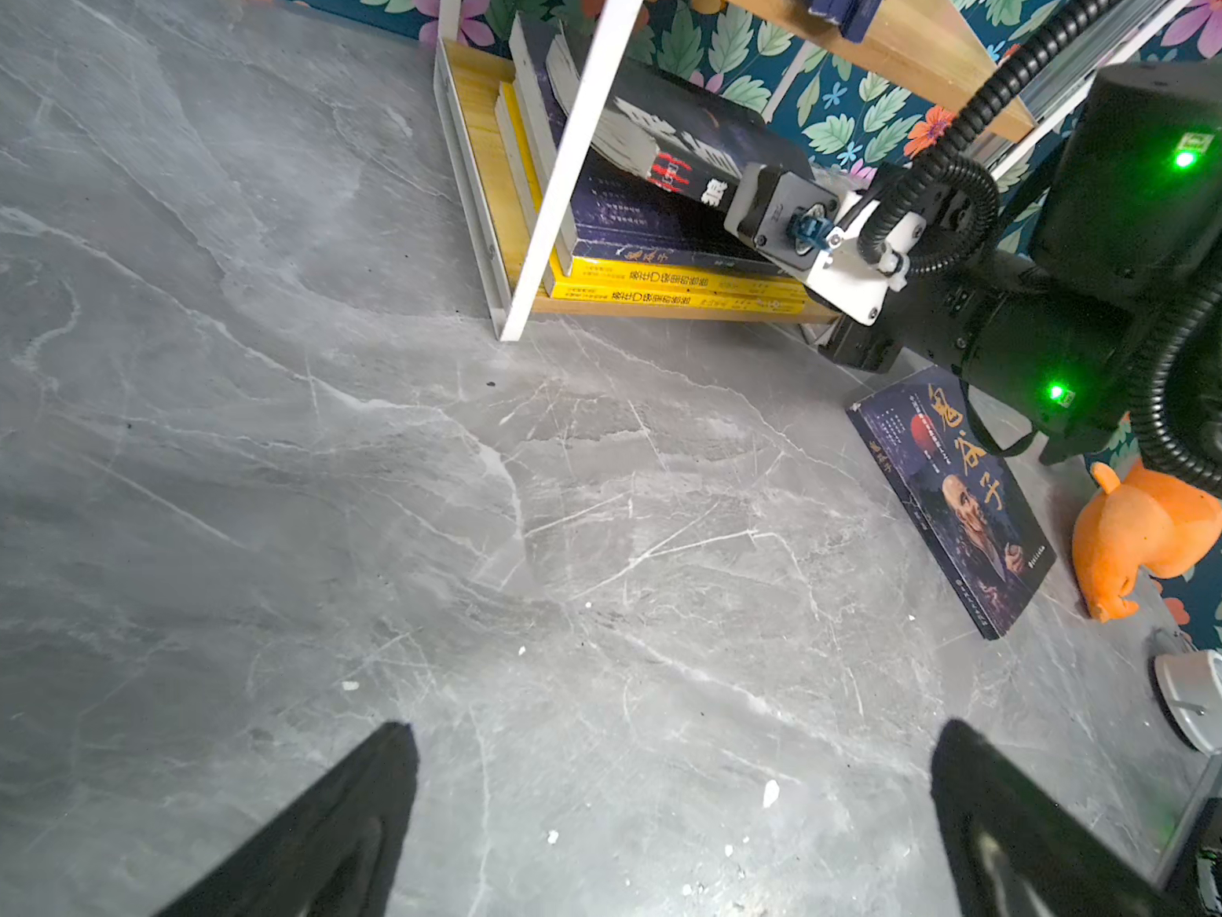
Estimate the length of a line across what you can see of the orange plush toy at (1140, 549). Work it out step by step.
Real span: about 12.6 cm
Edges: (1077, 520), (1185, 571)
Span in the image = sqrt((1185 - 1077)^2 + (571 - 520)^2) = 119 px
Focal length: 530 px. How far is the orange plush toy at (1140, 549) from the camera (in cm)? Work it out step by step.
Distance = focal length * real span / span in the image = 530 * 12.6 / 119 = 56.1 cm
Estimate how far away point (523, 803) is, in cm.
22.7
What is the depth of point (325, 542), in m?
0.23
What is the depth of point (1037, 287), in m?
0.23
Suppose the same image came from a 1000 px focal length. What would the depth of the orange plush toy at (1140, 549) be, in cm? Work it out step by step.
Distance = focal length * real span / span in the image = 1000 * 12.6 / 119 = 105.9 cm
